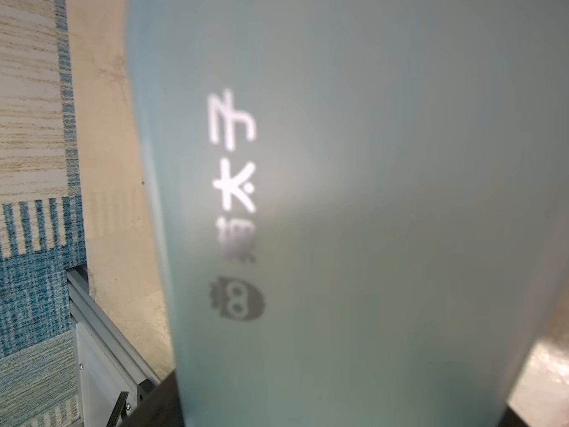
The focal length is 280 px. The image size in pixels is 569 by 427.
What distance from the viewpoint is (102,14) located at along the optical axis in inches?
10.42

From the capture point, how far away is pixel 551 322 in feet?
0.299

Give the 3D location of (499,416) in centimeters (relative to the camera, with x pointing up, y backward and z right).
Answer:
(-4.3, -5.9, 4.9)

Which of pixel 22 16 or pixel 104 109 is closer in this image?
pixel 104 109

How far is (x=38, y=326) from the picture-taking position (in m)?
0.470

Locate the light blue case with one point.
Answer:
[361,176]

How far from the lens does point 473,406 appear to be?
63 mm

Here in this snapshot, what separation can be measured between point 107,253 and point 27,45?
229 mm

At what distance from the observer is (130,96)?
0.853ft

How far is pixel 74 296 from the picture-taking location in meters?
0.469

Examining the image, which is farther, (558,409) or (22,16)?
(22,16)

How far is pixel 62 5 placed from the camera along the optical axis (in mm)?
356

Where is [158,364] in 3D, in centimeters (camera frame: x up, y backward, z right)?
(-14.8, -32.6, -12.9)

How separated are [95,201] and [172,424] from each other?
340 mm

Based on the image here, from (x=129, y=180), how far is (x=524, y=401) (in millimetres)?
321

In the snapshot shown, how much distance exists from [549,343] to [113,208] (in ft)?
1.192

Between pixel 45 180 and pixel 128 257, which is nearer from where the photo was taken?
pixel 128 257

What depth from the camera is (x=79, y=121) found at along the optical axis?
340 millimetres
